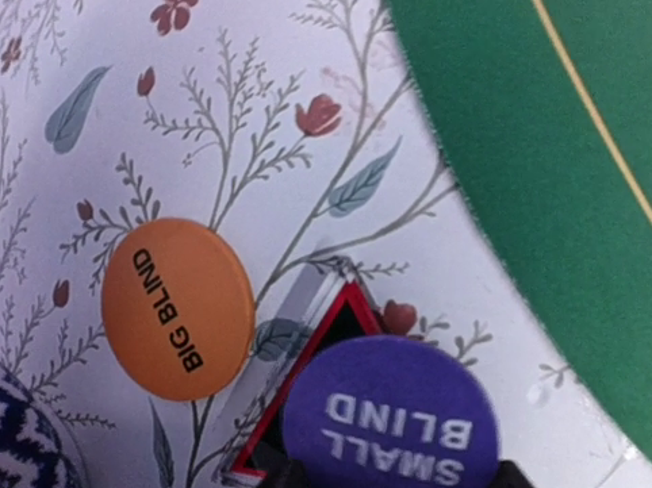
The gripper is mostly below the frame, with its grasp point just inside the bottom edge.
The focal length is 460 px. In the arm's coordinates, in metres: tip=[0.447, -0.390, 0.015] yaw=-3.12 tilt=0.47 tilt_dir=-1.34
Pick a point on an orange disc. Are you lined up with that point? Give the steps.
Orange disc: at (176, 302)
Going straight down, the gripper lands at: (395, 481)
Offset right in the picture ≈ -0.057 m
Offset up in the picture ≈ 0.039 m
Picture right, in the arm's axes = (cos(yaw), sin(yaw)) = (cos(-3.12), sin(-3.12)) = (-1.000, -0.022)
Picture up, in the arm's axes = (-sin(yaw), cos(yaw)) = (0.022, -1.000)
Move = offset right × picture right + offset up × picture up = -0.057 × (-1.000, -0.022) + 0.039 × (0.022, -1.000) = (0.058, -0.038) m
New position = tip + move = (0.447, -0.390) + (0.058, -0.038) = (0.505, -0.428) m
Length of the move = √(0.058² + (-0.038)²) = 0.069 m
Lined up (within 0.02 m)? 0.069 ≥ 0.02, so no
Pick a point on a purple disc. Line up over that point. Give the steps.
Purple disc: at (390, 426)
Going straight down, the gripper lands at: (395, 481)
Offset right in the picture ≈ -0.001 m
Offset up in the picture ≈ 0.017 m
Picture right, in the arm's axes = (cos(yaw), sin(yaw)) = (cos(-3.12), sin(-3.12)) = (-1.000, -0.022)
Picture up, in the arm's axes = (-sin(yaw), cos(yaw)) = (0.022, -1.000)
Move = offset right × picture right + offset up × picture up = -0.001 × (-1.000, -0.022) + 0.017 × (0.022, -1.000) = (0.001, -0.017) m
New position = tip + move = (0.447, -0.390) + (0.001, -0.017) = (0.448, -0.407) m
Length of the move = √(0.001² + (-0.017)²) = 0.017 m
Already lined up (within 0.02 m)? 0.017 < 0.02, so yes
